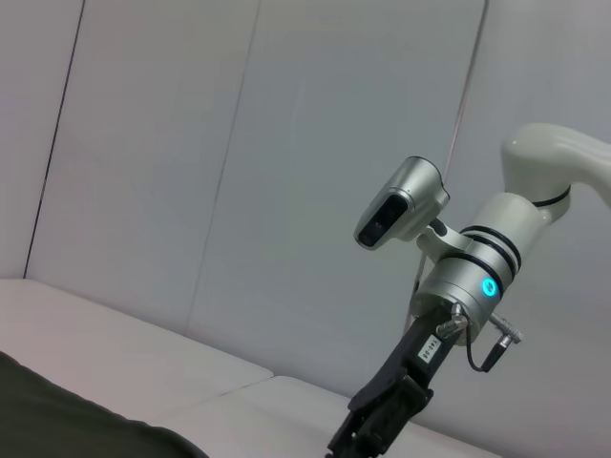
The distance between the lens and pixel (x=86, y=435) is 54.1 centimetres.
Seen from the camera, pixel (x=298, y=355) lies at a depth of 87.5 centimetres.
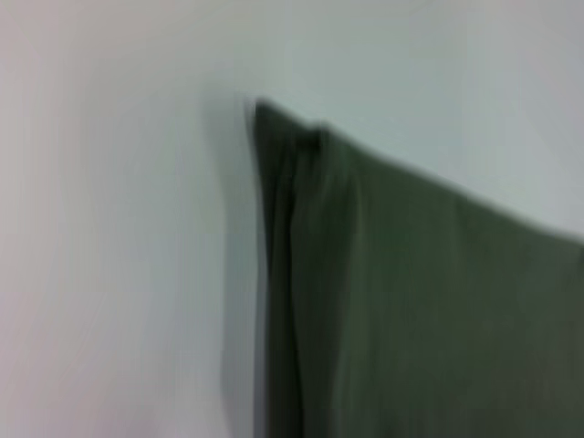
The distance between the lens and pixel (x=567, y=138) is 64.9 centimetres.
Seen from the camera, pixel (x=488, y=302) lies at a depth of 39.1 centimetres.
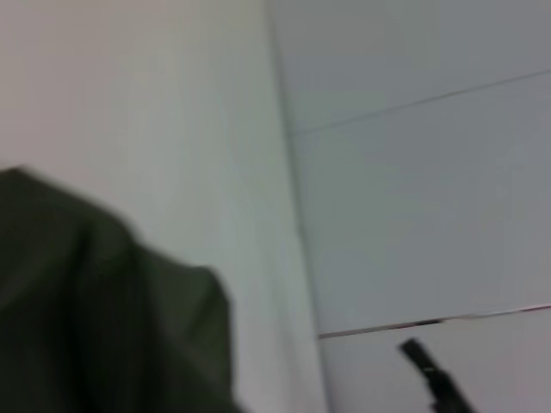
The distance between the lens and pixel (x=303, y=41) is 96.4 centimetres.
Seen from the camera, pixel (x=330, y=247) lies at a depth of 83.7 centimetres.
